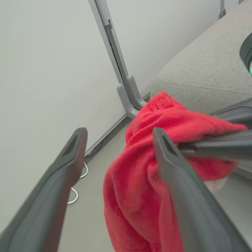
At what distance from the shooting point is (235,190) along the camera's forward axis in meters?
0.542

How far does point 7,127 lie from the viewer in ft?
1.748

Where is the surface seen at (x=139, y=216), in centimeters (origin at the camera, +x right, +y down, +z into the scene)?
(1.0, 6.4, 12.2)

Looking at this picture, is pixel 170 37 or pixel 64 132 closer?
pixel 64 132

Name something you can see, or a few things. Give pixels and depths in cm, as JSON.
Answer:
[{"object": "cloth", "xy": [139, 189], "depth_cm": 11.6}]

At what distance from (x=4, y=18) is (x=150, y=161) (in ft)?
1.900

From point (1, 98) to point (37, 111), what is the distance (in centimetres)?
11.5

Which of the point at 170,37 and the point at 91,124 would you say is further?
the point at 170,37

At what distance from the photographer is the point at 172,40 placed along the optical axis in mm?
996

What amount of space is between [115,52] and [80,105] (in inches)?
11.23

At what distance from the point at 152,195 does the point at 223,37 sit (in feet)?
1.971

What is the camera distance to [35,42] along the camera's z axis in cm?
51.7

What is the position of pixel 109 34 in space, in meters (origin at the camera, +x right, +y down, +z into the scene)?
(-0.066, -0.381, 0.697)

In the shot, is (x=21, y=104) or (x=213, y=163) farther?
(x=21, y=104)

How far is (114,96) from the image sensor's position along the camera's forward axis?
81.4 centimetres

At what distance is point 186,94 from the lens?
0.464 meters

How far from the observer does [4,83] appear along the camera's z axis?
0.494 metres

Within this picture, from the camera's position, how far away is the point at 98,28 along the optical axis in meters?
0.653
